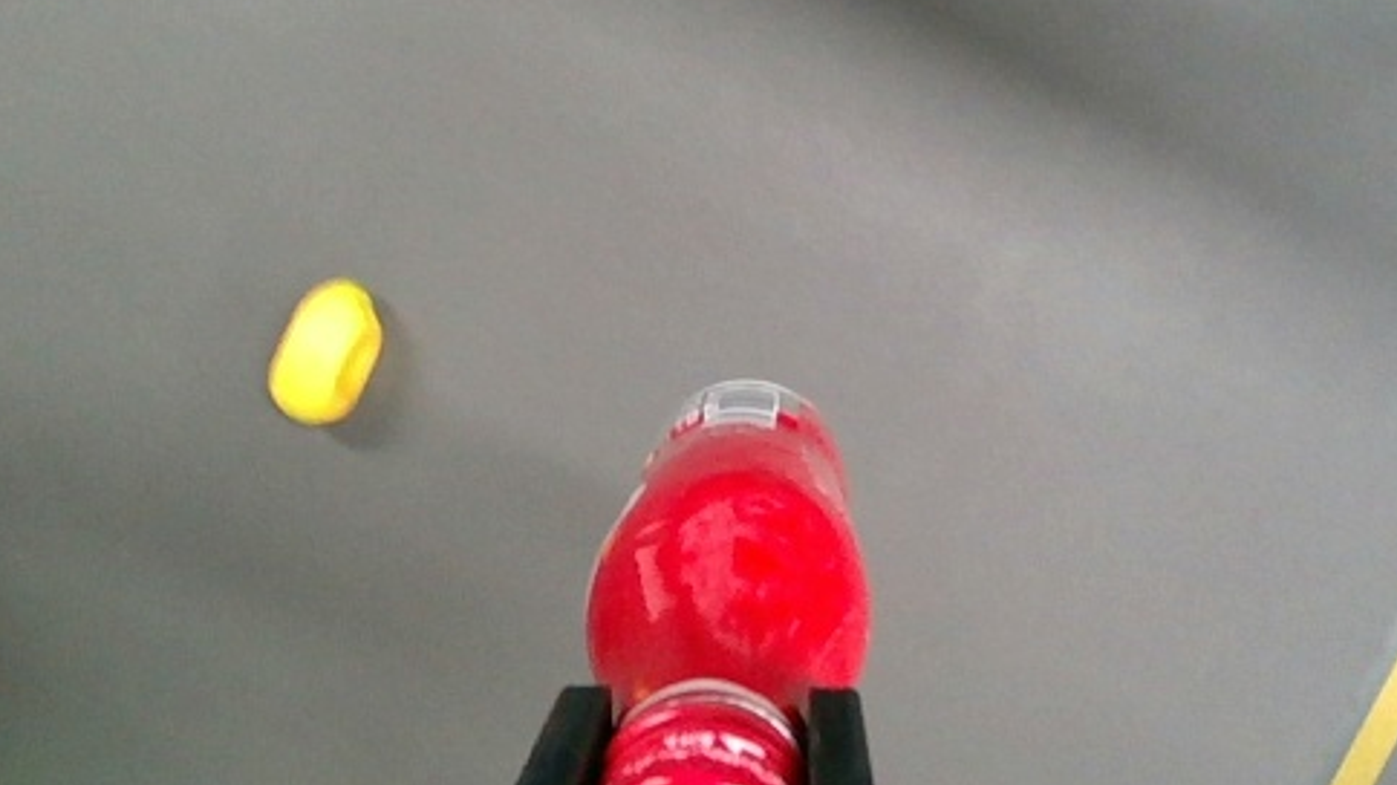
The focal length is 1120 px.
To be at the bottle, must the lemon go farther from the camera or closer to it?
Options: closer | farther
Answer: closer
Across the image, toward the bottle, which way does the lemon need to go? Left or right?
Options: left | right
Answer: right
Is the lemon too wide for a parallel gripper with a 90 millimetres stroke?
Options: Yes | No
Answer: No
